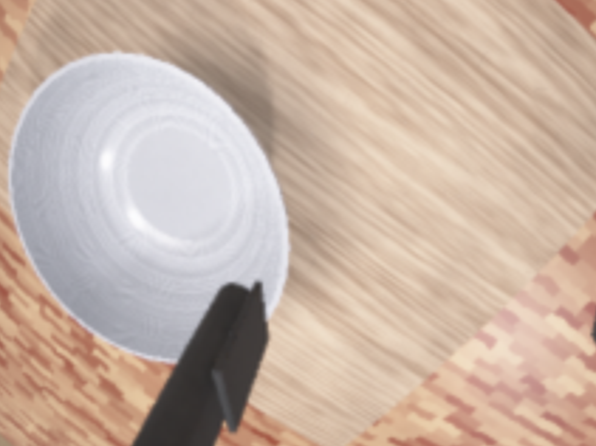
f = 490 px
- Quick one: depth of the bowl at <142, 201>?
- 335 millimetres.
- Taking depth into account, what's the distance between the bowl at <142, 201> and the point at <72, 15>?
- 139 millimetres.
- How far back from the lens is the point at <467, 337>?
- 326 millimetres.
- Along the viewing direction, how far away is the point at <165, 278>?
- 338 millimetres.
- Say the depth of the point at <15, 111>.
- 339 millimetres.
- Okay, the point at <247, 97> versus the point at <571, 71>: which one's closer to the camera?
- The point at <571, 71>.
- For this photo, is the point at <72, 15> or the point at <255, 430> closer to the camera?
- The point at <72, 15>.
